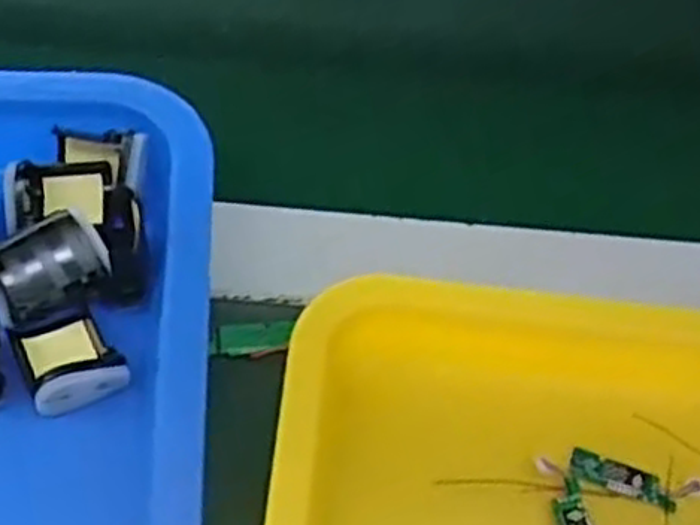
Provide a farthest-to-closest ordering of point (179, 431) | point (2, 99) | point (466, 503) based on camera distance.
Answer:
point (2, 99) > point (466, 503) > point (179, 431)

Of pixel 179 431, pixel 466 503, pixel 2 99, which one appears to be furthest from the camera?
pixel 2 99

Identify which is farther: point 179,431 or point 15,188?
point 15,188

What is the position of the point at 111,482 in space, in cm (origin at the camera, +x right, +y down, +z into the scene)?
(-8.8, 8.1, 35.9)

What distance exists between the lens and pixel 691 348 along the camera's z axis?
0.40m

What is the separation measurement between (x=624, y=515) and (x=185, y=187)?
0.696 feet

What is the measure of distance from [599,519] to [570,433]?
0.112 feet

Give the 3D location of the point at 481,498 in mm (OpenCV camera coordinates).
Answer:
(49, 89, 369)

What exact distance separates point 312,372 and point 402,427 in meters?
0.04

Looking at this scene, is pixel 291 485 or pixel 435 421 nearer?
pixel 291 485

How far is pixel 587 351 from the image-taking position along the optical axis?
15.18 inches

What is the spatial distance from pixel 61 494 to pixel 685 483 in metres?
0.23

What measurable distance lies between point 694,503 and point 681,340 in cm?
6.4

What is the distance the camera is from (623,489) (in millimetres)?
375

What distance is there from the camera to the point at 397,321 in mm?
375

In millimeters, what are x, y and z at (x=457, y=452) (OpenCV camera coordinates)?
(41, 73, 374)

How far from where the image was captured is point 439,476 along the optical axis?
0.37 m

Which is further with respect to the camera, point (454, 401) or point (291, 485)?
point (454, 401)

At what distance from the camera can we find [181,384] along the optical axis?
34.5 cm

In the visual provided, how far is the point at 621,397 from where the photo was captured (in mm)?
387

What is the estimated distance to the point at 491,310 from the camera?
0.38 meters

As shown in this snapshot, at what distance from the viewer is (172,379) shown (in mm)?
346

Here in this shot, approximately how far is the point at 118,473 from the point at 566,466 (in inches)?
6.64
